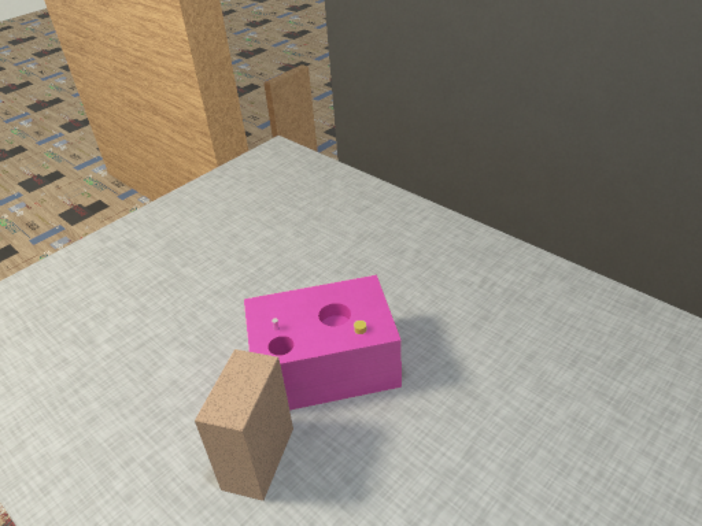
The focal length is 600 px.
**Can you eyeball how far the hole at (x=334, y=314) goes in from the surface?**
around 0.019 metres

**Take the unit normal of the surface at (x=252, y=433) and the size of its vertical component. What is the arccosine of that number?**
around 90°

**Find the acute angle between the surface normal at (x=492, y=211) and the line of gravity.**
around 90°

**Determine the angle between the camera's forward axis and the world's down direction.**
around 50°

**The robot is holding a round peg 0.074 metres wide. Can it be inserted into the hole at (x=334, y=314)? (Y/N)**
N

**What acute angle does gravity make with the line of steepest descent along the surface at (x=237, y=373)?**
around 90°

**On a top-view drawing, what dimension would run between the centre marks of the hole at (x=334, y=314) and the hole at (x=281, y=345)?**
around 0.070 metres

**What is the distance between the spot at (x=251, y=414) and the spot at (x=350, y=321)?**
around 0.170 metres

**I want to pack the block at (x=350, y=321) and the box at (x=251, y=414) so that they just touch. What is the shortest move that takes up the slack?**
around 0.008 metres

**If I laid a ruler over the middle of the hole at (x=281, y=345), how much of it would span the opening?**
around 0.027 metres

